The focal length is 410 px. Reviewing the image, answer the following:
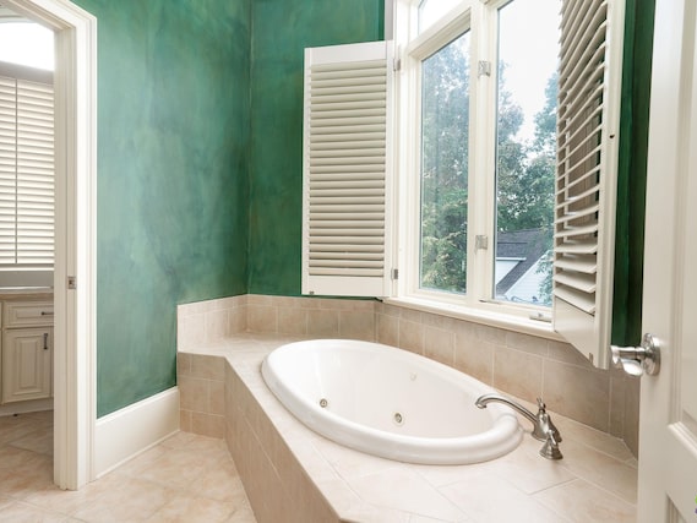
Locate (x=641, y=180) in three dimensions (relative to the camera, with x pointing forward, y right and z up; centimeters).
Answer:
(106, 74, 21)

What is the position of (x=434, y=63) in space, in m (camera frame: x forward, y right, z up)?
(2.46, 0.51, 1.18)

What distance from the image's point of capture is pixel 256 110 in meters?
3.01

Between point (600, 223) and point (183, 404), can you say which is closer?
point (600, 223)

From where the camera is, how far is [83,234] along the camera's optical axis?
185 cm

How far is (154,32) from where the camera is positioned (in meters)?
2.23

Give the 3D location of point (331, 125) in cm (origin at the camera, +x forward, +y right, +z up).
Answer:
(261, -11, 86)

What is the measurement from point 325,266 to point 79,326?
1369 mm

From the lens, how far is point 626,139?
1.05 meters

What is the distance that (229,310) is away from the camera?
9.39 ft

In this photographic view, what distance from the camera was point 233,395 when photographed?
83.3 inches

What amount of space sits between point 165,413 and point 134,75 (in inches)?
72.8

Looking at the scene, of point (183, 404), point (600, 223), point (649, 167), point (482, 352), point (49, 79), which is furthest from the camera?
point (49, 79)

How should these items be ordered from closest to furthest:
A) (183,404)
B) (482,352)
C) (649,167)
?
1. (649,167)
2. (482,352)
3. (183,404)

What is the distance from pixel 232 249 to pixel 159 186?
0.73 meters

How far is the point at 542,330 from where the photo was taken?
155cm

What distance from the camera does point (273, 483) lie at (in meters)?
1.38

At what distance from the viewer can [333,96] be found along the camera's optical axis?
2.60m

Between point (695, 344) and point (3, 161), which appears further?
point (3, 161)

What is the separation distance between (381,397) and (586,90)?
5.43 feet

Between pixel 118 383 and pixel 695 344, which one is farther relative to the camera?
pixel 118 383

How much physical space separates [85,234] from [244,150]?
1398mm

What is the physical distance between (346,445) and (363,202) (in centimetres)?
162
